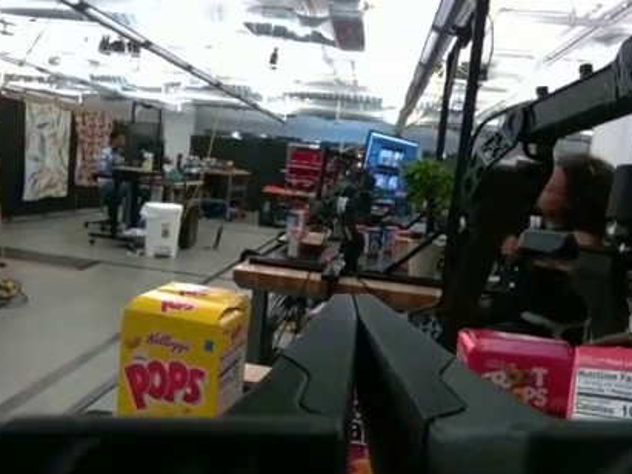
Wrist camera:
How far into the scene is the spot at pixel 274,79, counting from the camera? about 5.35 meters
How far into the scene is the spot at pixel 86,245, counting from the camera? about 5.23 meters
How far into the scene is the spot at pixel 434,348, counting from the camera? about 0.08 meters
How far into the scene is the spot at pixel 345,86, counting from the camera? about 5.29 meters
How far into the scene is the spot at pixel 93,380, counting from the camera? about 2.49 meters
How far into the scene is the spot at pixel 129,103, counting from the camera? about 5.57 meters
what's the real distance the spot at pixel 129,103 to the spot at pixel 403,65 about 3.05 meters
